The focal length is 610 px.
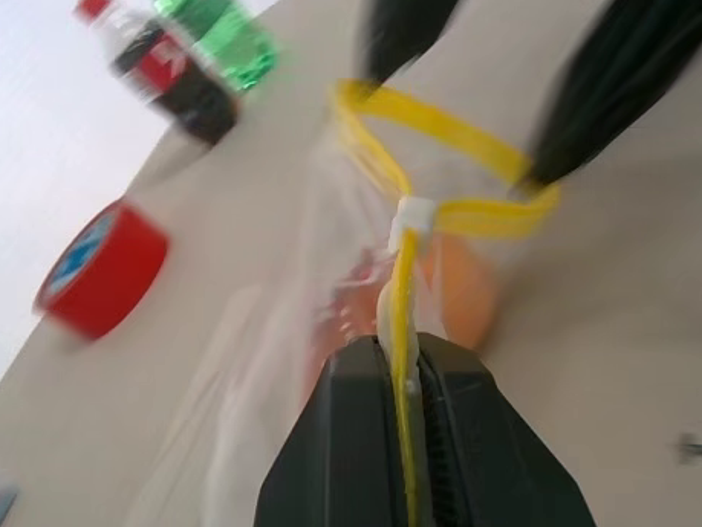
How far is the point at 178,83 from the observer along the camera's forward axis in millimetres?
502

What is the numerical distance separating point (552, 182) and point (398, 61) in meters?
0.06

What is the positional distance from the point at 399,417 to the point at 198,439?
20.4 centimetres

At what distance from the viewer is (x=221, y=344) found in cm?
30.1

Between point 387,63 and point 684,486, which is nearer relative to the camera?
point 684,486

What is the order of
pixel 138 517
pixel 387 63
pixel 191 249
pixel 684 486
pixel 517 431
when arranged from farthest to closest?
1. pixel 191 249
2. pixel 138 517
3. pixel 387 63
4. pixel 684 486
5. pixel 517 431

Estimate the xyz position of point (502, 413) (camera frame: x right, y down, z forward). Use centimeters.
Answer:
(1.8, 1.8, 7.0)

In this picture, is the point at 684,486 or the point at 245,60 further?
the point at 245,60

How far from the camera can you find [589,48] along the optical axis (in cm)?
13.3

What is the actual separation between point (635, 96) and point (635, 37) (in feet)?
0.04

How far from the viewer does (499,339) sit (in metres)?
0.17

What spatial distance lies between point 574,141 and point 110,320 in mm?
379

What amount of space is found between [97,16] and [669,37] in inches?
18.71

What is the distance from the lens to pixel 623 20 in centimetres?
12.7

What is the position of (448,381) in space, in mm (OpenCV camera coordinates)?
(12, 15, 74)

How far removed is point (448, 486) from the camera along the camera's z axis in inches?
2.46

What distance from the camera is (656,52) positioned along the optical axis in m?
0.12

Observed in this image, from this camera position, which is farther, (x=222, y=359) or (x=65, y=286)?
(x=65, y=286)

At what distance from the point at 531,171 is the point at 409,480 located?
0.10 metres

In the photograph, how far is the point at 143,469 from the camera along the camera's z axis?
0.28 meters

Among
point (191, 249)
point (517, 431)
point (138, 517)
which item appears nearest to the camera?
point (517, 431)

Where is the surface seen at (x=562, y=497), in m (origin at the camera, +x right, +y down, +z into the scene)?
(0.022, 0.025, 0.062)

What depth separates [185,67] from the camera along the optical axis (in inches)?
19.80
